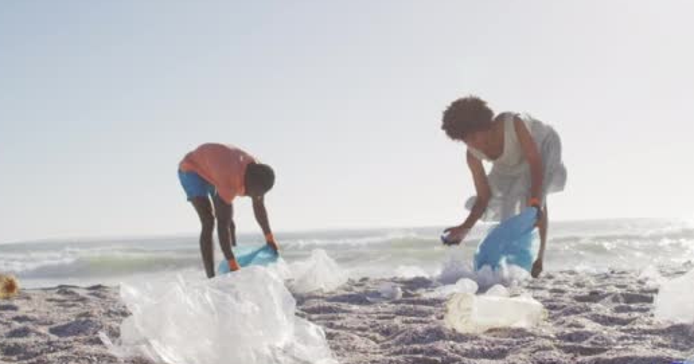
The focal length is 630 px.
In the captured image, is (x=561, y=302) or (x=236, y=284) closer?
(x=236, y=284)

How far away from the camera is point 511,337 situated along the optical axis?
2.18 meters

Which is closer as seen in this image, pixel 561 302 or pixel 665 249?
pixel 561 302

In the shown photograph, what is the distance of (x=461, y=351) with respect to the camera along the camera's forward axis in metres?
1.96

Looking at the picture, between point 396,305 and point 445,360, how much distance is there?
49.5 inches

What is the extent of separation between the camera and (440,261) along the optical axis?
873 centimetres

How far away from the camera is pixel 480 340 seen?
6.94ft

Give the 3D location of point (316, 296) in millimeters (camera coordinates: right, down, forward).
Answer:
(-178, 671, 3684)

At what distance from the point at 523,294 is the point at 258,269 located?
6.05ft

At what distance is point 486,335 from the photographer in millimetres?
2234

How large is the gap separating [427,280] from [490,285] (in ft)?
2.30

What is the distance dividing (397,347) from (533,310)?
23.4 inches

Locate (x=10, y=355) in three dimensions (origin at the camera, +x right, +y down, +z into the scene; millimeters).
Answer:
(-1158, 597, 2159)

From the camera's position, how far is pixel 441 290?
3.27m

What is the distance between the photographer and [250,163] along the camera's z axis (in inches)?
144

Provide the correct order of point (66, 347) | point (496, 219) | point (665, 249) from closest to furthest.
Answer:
point (66, 347) < point (496, 219) < point (665, 249)

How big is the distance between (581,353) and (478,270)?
1.85 metres

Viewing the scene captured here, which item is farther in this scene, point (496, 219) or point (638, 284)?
point (496, 219)

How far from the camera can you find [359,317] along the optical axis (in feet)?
9.16

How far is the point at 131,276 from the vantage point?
862 cm

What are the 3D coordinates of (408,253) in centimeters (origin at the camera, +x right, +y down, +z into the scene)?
(96, 112, 981)

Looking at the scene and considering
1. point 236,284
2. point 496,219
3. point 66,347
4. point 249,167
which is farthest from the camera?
point 496,219

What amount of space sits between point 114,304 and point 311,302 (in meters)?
1.11
